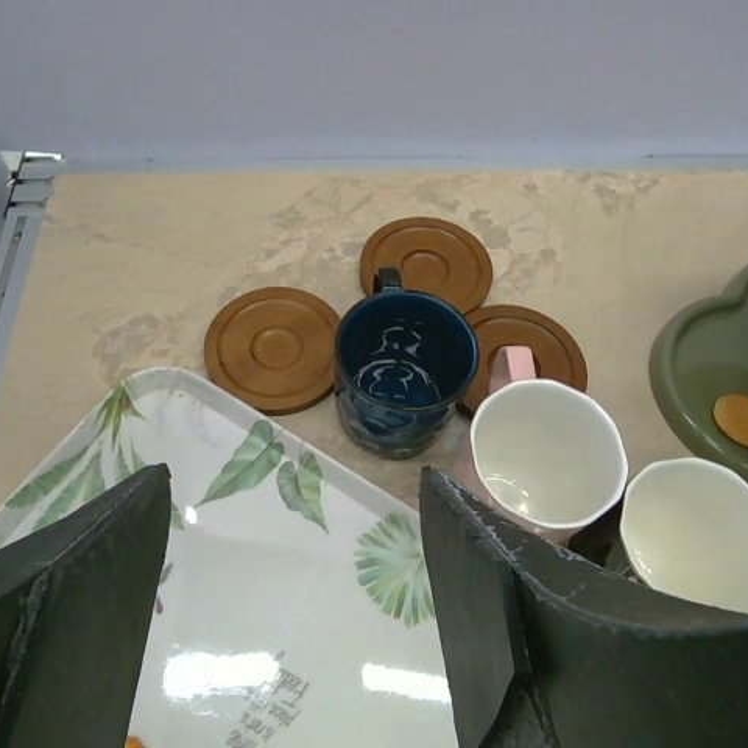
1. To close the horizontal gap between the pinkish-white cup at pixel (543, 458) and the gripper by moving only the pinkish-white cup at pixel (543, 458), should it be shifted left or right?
left
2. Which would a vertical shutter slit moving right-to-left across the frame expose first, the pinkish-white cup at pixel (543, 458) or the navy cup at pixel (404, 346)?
the pinkish-white cup
